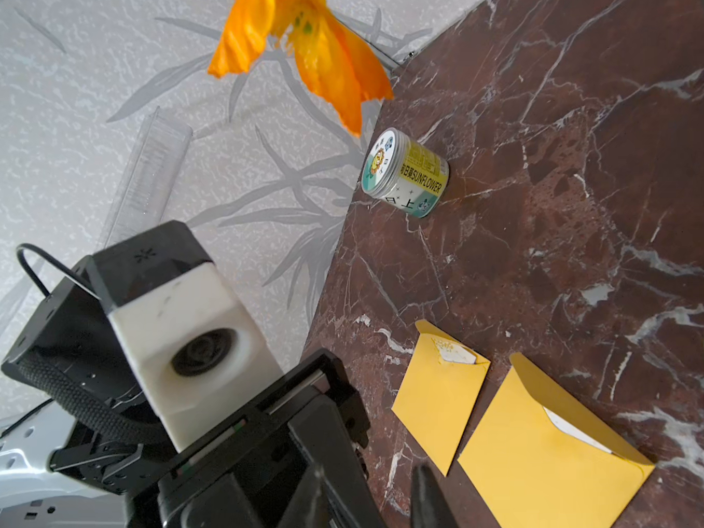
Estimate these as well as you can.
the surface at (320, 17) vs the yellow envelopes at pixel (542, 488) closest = the surface at (320, 17)
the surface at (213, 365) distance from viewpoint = 11 centimeters
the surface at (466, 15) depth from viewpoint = 55 centimeters
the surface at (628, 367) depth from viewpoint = 22 centimeters
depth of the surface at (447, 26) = 61 centimeters
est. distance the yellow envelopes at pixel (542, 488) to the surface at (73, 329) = 30 centimeters
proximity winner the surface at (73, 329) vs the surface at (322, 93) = the surface at (322, 93)
